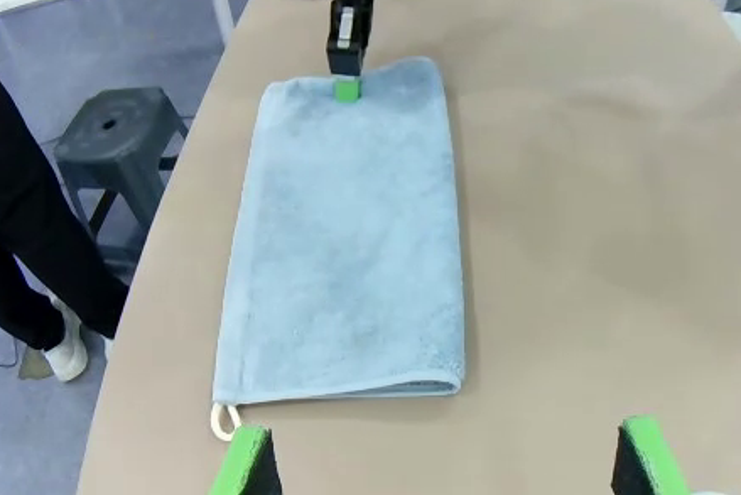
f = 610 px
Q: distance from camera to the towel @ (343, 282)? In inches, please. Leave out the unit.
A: 17.5
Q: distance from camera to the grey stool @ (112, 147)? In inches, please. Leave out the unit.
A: 48.5
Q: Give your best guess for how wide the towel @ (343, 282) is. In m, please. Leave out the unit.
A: 0.178
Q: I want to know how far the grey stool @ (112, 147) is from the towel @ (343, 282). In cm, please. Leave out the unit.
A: 107.9
